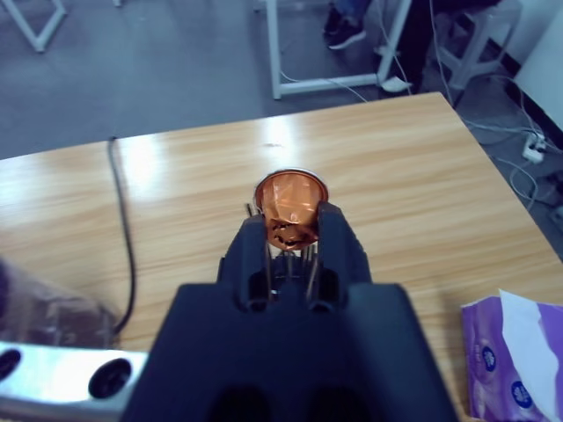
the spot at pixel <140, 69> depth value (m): 1.93
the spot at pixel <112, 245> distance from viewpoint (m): 0.39
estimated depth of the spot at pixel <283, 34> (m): 2.12
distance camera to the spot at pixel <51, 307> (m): 0.23
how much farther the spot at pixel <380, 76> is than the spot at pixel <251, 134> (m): 1.19
